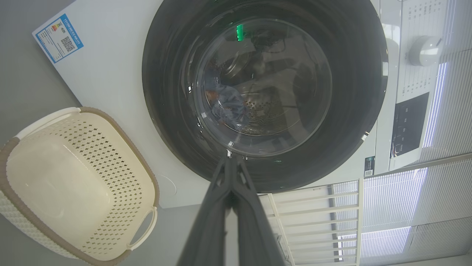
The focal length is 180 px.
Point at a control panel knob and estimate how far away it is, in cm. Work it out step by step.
Location: (424, 50)
Endpoints: (422, 66), (425, 35)
Size in pixels = sqrt((425 - 422)^2 + (66 - 35)^2) = 31 px
True size ≈ 5.5 cm
Distance = focal length * true size / size in pixels = 180 * 5.5 / 31 = 31.9 cm
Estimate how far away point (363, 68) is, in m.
0.313
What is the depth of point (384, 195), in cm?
176.1
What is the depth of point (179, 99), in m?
0.390
